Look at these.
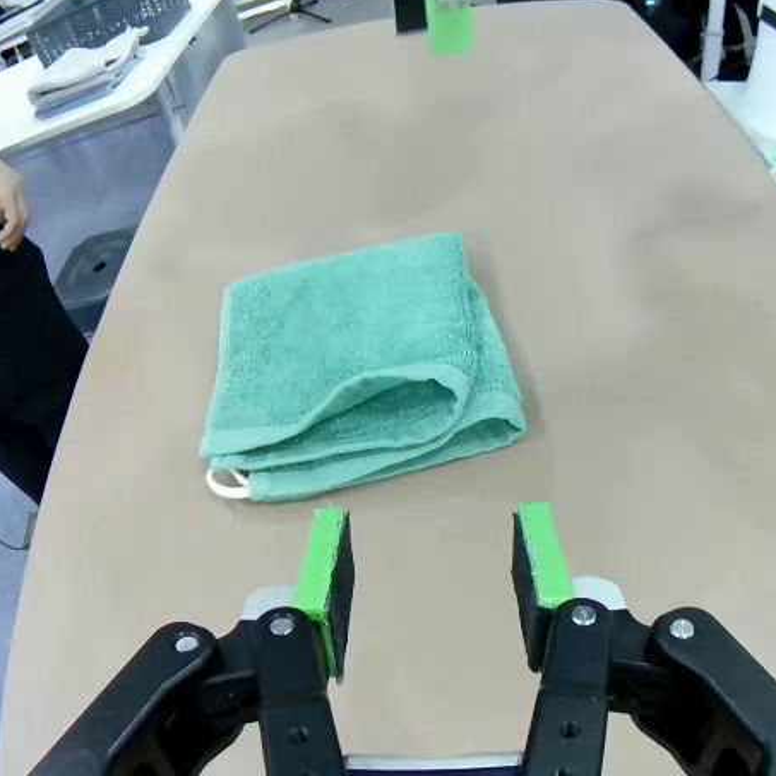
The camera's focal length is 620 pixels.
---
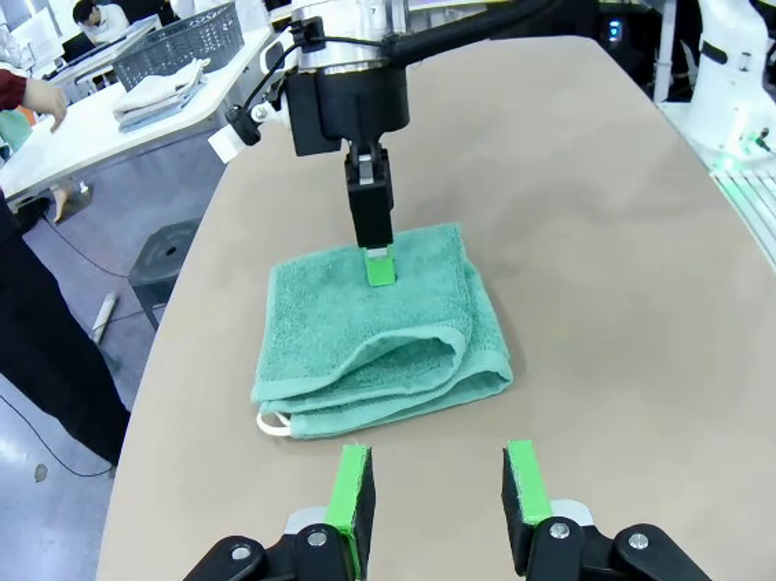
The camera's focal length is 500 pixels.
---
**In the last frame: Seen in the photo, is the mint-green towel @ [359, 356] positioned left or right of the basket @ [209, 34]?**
right

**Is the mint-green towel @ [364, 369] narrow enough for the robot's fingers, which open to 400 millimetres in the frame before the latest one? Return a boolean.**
True

